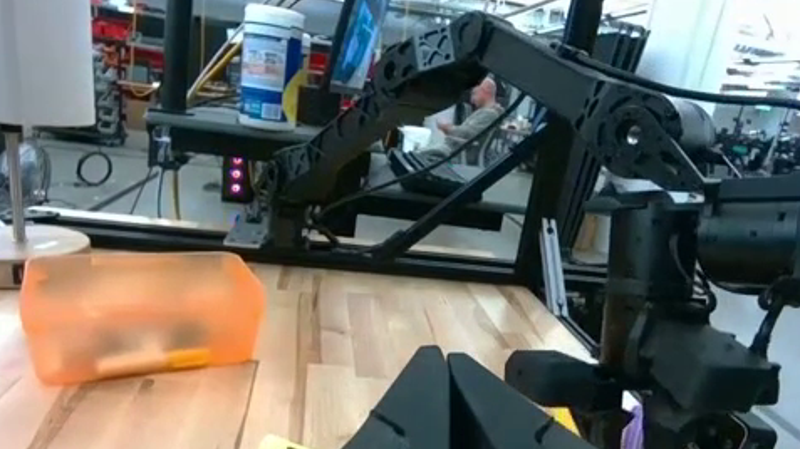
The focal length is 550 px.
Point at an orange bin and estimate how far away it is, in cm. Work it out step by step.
Pixel: (126, 314)
Endpoints: (138, 253), (147, 372)
Span in pixels = sqrt((147 - 138)**2 + (372 - 253)**2) = 119 px
True span ~ 9.7 cm
Depth = focal length * true span / span in pixels = 550 * 9.7 / 119 = 44.8 cm
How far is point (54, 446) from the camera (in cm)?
33.6
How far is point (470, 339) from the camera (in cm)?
59.1
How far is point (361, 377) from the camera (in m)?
0.479
